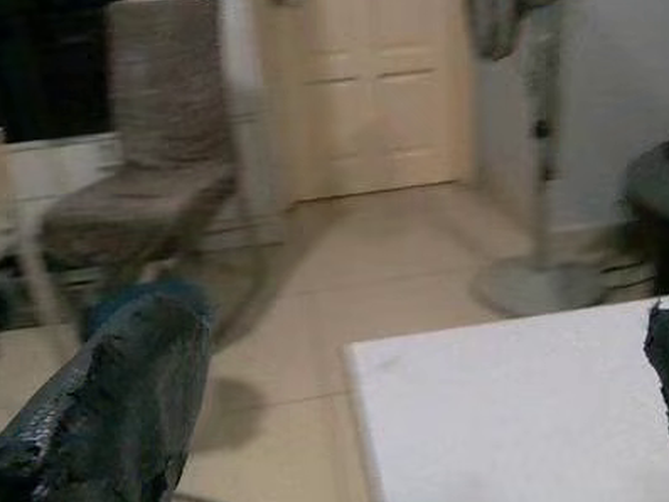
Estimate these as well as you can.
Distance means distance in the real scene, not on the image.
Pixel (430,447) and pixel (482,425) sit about 1.3 inches from each other.
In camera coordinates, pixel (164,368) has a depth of 3.2 inches.
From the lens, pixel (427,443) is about 14.0 inches away.
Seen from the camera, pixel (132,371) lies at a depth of 3.0 inches.
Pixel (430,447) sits 14.0 inches from the camera.
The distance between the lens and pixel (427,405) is 15.1 inches.
